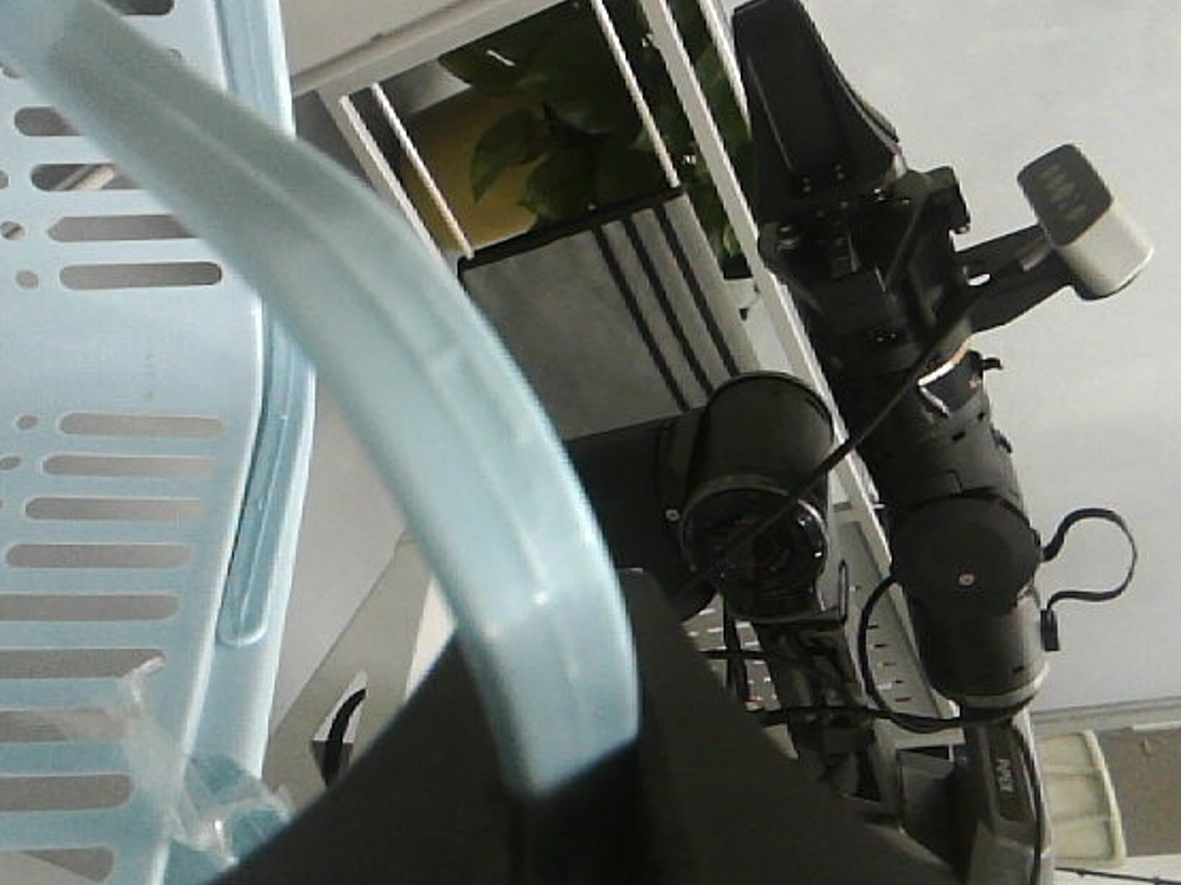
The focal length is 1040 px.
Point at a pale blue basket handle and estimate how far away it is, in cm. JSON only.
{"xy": [420, 407], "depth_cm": 7.7}
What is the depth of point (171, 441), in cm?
30.7
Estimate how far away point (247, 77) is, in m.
0.26
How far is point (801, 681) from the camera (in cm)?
52.2
